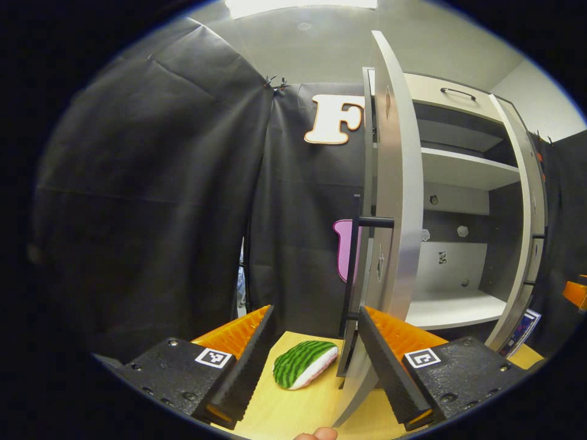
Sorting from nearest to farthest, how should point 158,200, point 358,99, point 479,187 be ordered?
point 158,200 → point 479,187 → point 358,99

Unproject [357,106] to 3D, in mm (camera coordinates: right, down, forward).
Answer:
(255, -562, 681)

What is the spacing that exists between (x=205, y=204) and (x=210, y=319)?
40.3 centimetres

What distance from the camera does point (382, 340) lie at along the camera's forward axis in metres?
0.081

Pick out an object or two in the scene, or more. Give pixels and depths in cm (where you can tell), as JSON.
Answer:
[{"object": "watermelon-patterned coaster", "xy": [303, 363], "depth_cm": 39.3}, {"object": "table", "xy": [296, 409]}, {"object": "cabinet", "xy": [461, 171], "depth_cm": 38.2}]

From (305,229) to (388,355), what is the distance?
2.189 feet

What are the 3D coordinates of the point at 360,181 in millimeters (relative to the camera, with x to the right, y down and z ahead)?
(240, -162, 668)

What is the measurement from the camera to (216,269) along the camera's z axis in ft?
1.821

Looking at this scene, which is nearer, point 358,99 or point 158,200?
point 158,200

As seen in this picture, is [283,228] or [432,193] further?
[283,228]

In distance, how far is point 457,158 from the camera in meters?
0.322

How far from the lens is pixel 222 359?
0.062 meters

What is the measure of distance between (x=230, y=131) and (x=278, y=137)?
26.6 centimetres

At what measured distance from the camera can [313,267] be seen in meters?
0.715

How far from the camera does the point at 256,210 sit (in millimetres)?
712

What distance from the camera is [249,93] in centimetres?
63.5

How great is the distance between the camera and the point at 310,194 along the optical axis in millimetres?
732

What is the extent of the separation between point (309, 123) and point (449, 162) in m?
0.597
